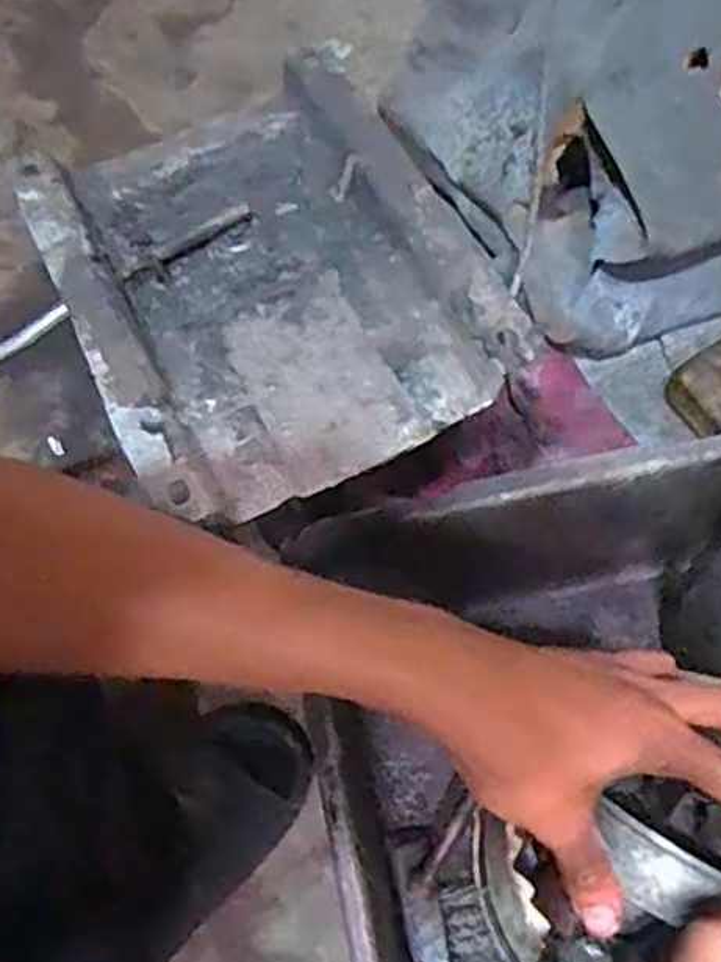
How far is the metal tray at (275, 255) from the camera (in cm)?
44.5
